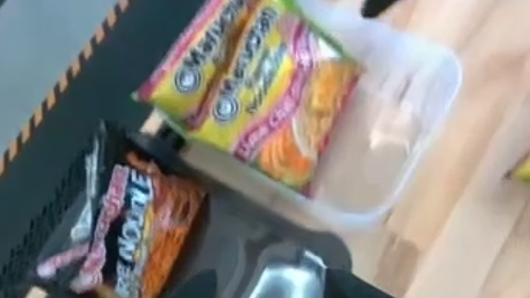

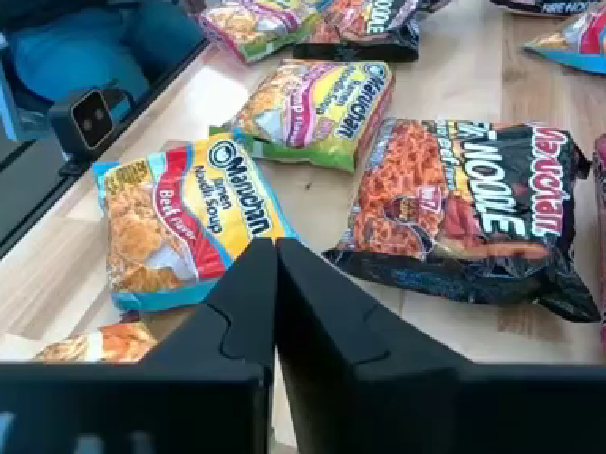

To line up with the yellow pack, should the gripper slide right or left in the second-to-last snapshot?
Left
